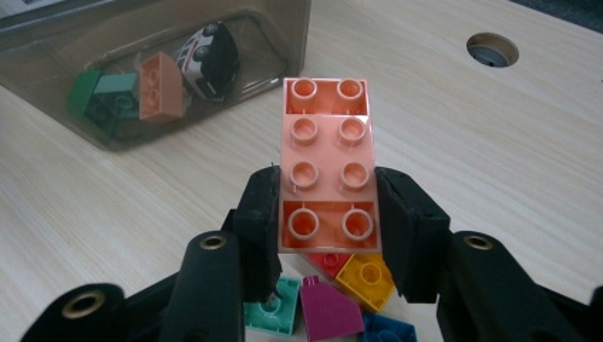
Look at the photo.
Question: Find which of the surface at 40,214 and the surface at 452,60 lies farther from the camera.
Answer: surface at 452,60

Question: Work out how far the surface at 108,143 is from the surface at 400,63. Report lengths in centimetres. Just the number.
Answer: 26.7

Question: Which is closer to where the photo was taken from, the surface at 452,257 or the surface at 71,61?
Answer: surface at 452,257

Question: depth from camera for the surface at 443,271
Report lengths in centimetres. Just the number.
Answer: 7.4

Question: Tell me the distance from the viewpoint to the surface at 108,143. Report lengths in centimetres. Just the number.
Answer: 24.1

